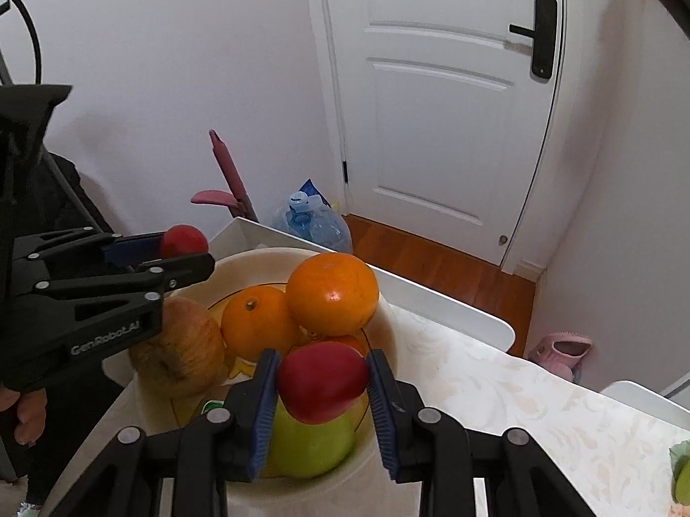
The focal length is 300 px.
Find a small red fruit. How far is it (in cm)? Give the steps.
Pixel: (321, 378)
Edges: (282, 400), (364, 359)
Span in the image = √((364 - 282)² + (400 - 359)²) = 92 px
Real span ≈ 3.4 cm
Depth = focal length · real span / span in the image = 300 · 3.4 / 92 = 11.1 cm
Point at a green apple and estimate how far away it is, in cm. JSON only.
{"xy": [301, 449], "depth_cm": 14.0}
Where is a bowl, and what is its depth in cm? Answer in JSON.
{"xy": [244, 269], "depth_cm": 25.4}
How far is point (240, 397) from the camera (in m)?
0.091
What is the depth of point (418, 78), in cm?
76.4
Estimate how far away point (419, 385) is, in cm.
19.9
